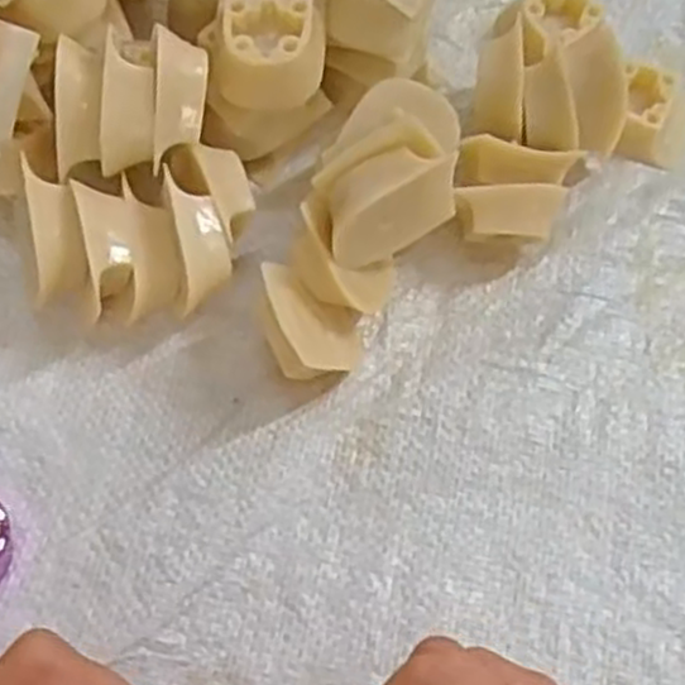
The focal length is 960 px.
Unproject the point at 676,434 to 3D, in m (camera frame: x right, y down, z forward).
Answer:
(0.119, 0.033, 0.348)

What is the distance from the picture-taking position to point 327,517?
32.3cm

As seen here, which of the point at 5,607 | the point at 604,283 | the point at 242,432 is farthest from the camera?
the point at 604,283

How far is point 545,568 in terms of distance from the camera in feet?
1.062

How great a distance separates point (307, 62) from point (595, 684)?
0.746ft

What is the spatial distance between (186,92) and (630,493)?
8.05 inches

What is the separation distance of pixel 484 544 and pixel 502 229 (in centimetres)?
11.3

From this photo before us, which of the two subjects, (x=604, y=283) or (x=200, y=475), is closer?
(x=200, y=475)

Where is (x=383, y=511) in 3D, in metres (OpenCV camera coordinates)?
(0.014, 0.058, 0.327)

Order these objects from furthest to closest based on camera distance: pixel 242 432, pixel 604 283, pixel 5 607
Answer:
pixel 604 283, pixel 242 432, pixel 5 607

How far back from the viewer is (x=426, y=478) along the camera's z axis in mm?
332

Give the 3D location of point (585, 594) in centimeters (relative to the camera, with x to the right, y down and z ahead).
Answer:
(8.1, 8.4, 32.1)

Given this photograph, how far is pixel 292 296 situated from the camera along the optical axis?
0.320 meters

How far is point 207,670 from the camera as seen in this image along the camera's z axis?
0.975 feet

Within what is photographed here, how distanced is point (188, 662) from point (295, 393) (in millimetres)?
98

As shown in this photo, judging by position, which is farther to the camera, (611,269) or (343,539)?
(611,269)

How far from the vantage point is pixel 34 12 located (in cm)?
33.0

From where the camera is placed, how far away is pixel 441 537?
324 mm

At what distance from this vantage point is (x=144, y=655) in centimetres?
29.3

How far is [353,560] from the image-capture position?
31.8cm

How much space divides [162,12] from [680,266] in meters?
0.237

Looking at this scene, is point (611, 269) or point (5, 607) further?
point (611, 269)

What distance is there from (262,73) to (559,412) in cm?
15.7
